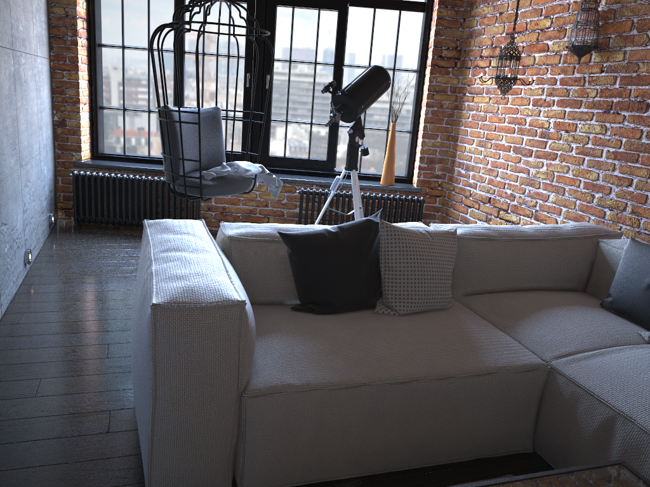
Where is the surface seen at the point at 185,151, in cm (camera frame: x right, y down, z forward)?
(-84, -57, 338)

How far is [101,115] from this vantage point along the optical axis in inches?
199

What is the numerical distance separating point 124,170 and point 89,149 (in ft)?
1.53

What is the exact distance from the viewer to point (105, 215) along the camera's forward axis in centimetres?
469

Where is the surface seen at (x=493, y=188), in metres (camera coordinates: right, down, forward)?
(1.27, -0.44, 4.23)

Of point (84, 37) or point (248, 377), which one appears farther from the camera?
point (84, 37)

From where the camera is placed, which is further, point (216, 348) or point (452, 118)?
point (452, 118)

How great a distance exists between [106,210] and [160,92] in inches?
1500

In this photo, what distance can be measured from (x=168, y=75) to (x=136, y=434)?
4116cm

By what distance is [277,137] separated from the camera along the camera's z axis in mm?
42008

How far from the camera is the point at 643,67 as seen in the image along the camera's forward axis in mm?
2960

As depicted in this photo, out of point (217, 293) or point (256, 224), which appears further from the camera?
point (256, 224)

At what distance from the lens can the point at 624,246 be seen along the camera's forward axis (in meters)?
2.73

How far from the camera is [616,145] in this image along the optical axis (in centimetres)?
313

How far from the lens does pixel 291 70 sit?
1607 inches

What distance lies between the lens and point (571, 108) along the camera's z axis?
3461mm

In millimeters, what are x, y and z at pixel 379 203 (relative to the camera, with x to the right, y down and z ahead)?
(453, -362, 4698)

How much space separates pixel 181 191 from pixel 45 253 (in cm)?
134

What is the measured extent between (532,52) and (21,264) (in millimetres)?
3540

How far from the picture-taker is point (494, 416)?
6.45 feet

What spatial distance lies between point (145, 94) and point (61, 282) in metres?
39.5

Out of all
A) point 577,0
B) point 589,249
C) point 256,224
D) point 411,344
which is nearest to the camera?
point 411,344

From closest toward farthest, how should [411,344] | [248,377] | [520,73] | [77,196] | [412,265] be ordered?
[248,377], [411,344], [412,265], [520,73], [77,196]
